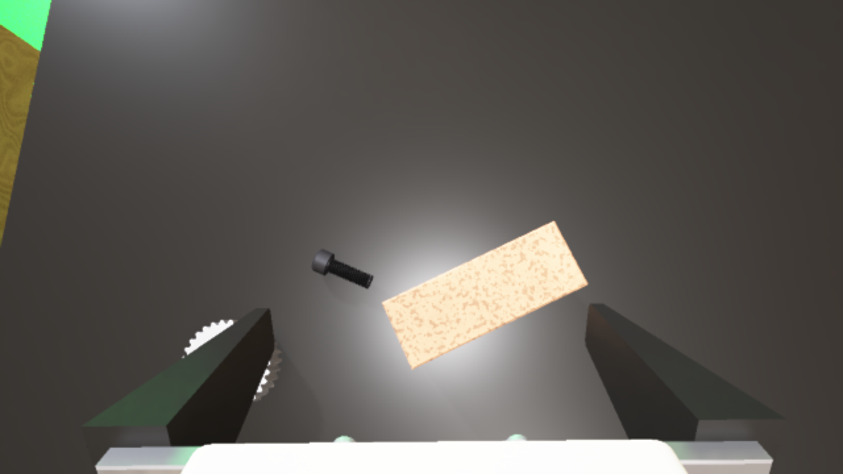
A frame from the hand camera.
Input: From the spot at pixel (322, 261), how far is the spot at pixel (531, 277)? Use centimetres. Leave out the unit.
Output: 10.8
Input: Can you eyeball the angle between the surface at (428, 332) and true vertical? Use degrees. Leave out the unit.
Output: 90
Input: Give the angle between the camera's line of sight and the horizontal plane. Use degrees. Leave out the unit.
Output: 80
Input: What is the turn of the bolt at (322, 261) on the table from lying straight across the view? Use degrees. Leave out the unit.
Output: 23
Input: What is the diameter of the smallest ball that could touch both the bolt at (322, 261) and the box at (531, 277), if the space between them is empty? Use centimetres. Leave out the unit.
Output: 1.6
